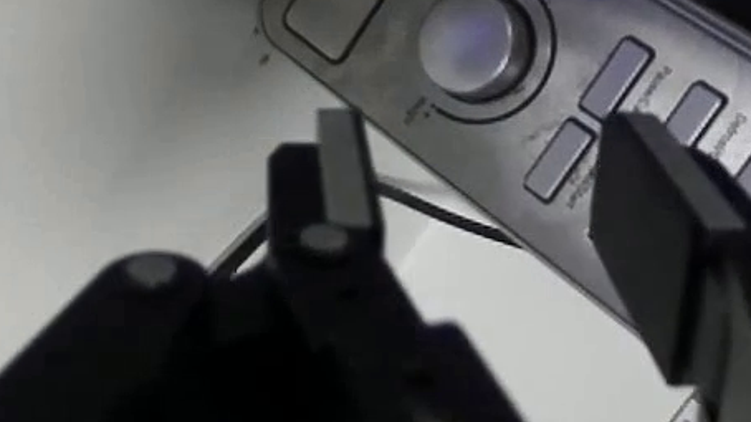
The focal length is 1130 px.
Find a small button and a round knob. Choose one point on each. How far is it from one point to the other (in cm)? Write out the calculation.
Small button: at (698, 108), depth ≈ 29.2 cm
Round knob: at (470, 42), depth ≈ 31.9 cm
Offset across the image ≈ 5.6 cm
Depth offset = 31.9 - 29.2 = 2.7 cm
Total distance = √(offset across the image² + depth offset²) = √(5.6² + 2.7²) = 6.2 cm
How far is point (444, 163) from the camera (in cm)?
32.7
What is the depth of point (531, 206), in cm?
31.2
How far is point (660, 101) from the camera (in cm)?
29.7
